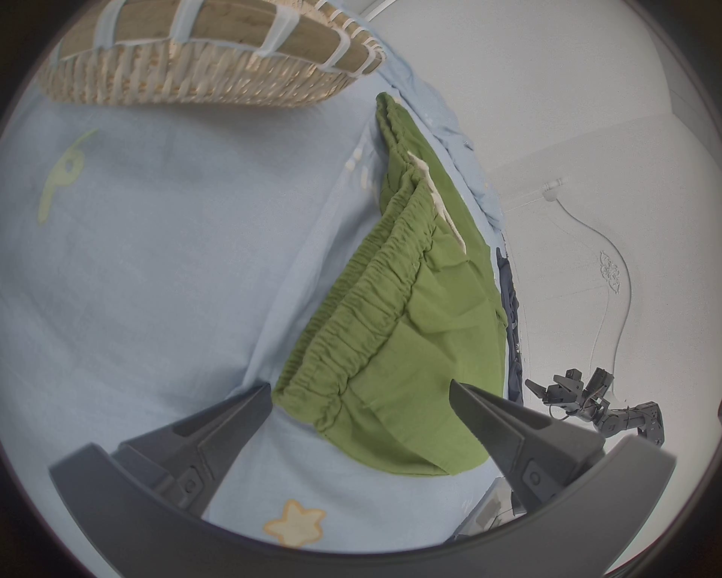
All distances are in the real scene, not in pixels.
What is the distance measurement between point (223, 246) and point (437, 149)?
569 mm

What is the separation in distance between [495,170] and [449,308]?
6.612 feet

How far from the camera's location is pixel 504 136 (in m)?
1.07

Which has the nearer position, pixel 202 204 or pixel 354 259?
pixel 202 204

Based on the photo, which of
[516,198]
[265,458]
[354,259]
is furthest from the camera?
[516,198]

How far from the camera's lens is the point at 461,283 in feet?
0.45

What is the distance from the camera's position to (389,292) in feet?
0.33

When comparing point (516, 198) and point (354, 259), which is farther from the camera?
point (516, 198)

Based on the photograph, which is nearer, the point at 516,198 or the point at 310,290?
the point at 310,290

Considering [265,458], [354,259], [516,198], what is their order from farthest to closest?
[516,198] > [354,259] > [265,458]

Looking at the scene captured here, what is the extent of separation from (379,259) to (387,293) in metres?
0.02

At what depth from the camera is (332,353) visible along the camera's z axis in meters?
0.09

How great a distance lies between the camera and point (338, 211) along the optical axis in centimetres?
12.6

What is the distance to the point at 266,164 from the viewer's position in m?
0.10

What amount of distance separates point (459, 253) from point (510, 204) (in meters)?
1.46

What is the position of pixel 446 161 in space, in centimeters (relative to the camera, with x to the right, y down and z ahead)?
(24.0, -36.1, 46.0)

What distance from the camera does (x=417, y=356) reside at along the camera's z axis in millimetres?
99

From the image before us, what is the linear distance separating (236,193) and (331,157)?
0.08m

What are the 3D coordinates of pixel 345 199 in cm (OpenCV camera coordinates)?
(-1.1, -6.5, 13.2)

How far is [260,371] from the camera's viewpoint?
0.08 m

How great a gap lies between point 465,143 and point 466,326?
31.01 inches

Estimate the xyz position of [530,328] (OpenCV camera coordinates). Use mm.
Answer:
(848, 194, 771)

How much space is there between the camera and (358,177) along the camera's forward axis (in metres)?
0.15
